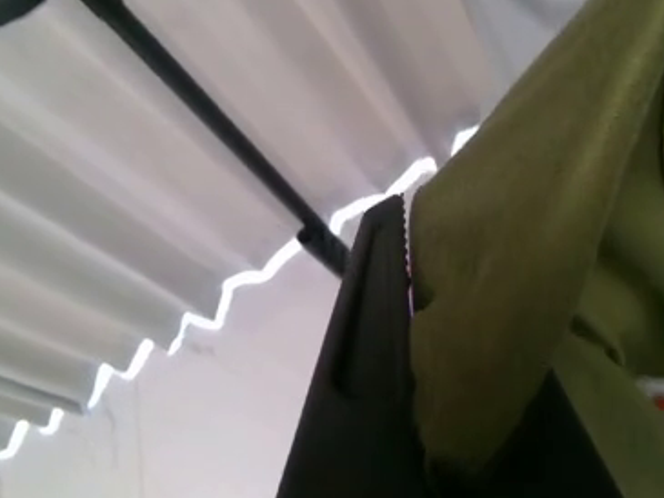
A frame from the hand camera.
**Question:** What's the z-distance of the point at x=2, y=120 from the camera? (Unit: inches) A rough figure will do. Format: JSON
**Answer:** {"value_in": 47}

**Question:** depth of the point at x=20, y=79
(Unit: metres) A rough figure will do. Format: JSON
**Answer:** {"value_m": 1.14}

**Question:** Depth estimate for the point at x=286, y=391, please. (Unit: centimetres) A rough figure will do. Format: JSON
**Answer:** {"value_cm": 150}

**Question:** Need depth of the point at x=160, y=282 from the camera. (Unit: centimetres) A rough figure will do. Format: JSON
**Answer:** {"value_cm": 161}

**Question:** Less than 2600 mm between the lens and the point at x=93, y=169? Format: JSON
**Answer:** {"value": true}

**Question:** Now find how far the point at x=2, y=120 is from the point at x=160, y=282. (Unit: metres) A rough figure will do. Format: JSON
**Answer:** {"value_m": 0.58}

